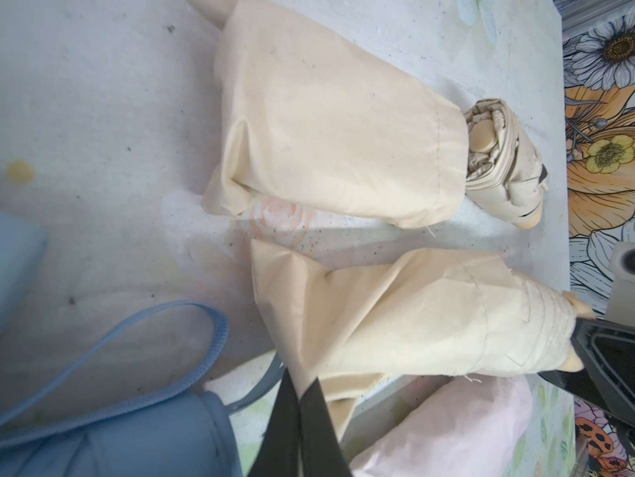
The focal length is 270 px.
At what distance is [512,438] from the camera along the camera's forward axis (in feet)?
0.671

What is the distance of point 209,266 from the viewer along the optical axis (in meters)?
0.107

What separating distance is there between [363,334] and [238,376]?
0.189 ft

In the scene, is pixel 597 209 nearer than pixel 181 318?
No

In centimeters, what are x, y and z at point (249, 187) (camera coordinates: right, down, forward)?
(-2.6, -1.8, 9.7)

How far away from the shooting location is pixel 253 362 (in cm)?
11.9

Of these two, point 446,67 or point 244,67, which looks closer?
point 244,67

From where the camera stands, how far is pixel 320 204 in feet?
0.379

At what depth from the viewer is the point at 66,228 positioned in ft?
0.261

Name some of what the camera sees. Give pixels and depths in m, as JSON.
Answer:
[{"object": "cream umbrella", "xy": [526, 330], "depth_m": 0.166}, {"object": "cream sleeve", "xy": [382, 322], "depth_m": 0.108}]

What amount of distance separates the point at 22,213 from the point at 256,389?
3.86 inches

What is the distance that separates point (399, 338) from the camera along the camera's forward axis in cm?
11.0

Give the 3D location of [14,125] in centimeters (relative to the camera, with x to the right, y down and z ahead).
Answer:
(-9.0, -3.1, 7.3)

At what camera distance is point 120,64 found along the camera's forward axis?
8.8 centimetres

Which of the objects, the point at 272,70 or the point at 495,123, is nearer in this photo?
the point at 272,70

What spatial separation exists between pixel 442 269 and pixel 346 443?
105 millimetres

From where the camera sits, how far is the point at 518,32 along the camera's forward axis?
1.122 ft

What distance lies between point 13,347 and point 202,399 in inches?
2.20
